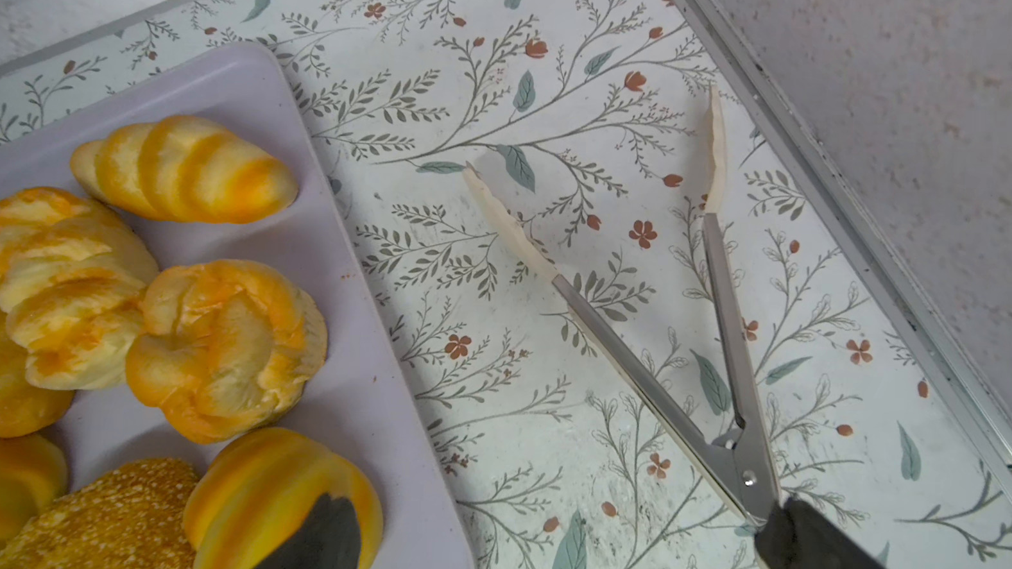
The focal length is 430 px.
| pixel of the speckled oval loaf | (86, 560) |
| the round bun near (225, 349) z-depth | 0.202 metres. |
| striped roll (x, y) | (185, 169) |
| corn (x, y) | No corn in this image. |
